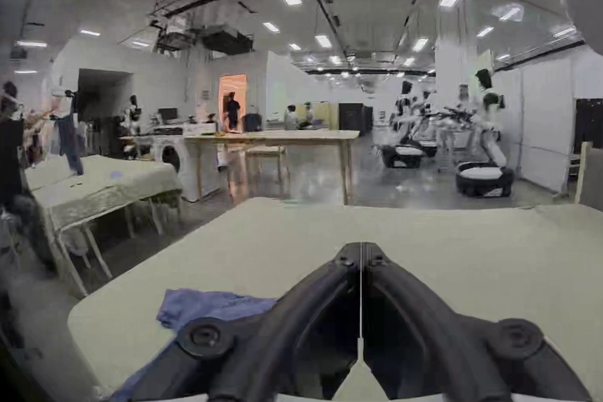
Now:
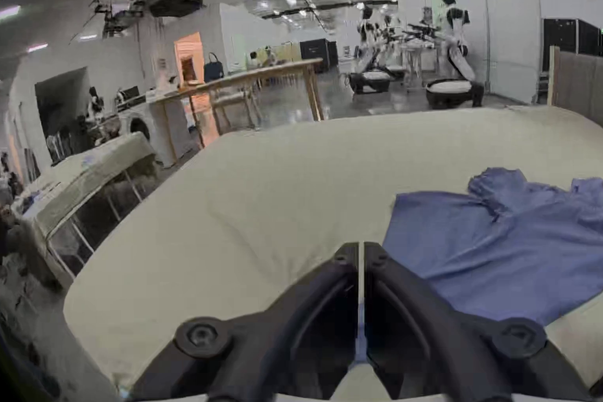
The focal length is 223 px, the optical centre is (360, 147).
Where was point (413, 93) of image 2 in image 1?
[443, 172]
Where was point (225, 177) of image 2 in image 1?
[250, 252]
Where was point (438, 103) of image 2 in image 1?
[467, 189]
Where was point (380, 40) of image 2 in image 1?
[416, 114]
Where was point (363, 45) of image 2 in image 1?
[399, 119]
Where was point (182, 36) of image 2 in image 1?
[228, 74]
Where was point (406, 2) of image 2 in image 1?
[443, 79]
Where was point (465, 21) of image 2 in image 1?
[500, 106]
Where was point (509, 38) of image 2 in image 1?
[541, 122]
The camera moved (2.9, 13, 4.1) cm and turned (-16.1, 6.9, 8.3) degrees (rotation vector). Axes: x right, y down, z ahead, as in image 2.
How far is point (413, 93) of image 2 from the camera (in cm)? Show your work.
In image 1: (443, 172)
Lens distortion: small
Without the rotation = (443, 172) rotated by (16.1, -6.9, -8.3) degrees = (413, 99)
Disparity in y = 99 - 93 = 6 px, too small to triangulate
Depth ≈ 361.9 cm
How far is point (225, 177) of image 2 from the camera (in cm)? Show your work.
In image 1: (250, 252)
Lens distortion: too large to triangulate
Depth ≈ 64.3 cm
